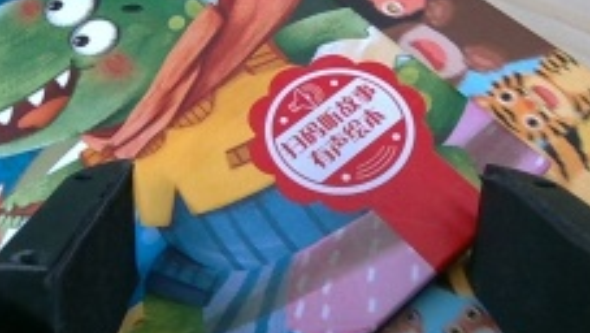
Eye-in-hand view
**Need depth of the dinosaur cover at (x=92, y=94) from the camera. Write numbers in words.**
Eleven centimetres

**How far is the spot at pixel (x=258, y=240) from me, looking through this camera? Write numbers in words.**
Nine centimetres

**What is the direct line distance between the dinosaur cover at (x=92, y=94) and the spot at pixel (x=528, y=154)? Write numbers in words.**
Nine centimetres

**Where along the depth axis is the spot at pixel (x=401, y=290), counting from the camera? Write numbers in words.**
Nine centimetres

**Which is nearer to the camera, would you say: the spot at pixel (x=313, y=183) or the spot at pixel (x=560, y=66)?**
The spot at pixel (x=313, y=183)

